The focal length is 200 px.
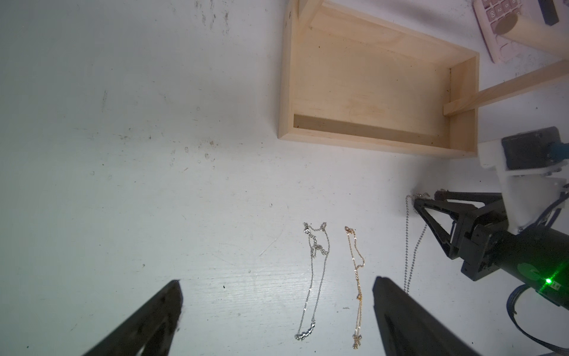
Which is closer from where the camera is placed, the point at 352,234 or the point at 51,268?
the point at 51,268

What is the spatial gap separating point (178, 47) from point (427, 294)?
47.2cm

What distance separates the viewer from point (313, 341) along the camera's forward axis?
258 millimetres

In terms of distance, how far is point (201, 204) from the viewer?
0.732 ft

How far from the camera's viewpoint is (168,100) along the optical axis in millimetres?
215

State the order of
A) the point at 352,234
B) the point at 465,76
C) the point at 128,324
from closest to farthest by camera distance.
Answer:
the point at 128,324 < the point at 352,234 < the point at 465,76

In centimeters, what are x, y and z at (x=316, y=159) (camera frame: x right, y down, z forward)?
(4.7, -2.0, 26.4)

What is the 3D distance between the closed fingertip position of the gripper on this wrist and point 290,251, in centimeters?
16.1

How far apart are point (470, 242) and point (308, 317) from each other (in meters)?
0.20

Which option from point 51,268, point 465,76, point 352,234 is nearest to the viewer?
point 51,268

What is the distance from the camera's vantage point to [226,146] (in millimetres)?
232

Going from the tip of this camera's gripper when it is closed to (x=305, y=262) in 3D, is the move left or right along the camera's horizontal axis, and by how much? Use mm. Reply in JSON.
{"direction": "right", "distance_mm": 32}

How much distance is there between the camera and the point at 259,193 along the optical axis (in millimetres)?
242

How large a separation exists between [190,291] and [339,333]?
0.664 feet

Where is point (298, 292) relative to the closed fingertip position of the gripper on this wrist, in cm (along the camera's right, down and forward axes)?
(2.3, 8.9, 15.9)

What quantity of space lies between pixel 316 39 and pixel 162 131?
220 mm

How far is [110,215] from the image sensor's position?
0.20 m

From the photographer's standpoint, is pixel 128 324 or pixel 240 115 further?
pixel 240 115

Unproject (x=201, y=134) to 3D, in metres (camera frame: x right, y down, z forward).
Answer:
(-0.090, -0.043, 0.224)

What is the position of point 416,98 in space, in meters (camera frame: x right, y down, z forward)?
(0.212, -0.112, 0.312)

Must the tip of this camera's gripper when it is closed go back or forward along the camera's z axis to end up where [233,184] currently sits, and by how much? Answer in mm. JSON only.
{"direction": "forward", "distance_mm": 138}

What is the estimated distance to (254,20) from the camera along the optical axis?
24.4 cm

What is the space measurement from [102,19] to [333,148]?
28.5 centimetres

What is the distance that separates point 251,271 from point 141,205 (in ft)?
0.45

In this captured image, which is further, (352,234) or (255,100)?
(352,234)

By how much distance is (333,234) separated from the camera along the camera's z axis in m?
0.27

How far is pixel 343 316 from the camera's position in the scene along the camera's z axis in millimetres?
272
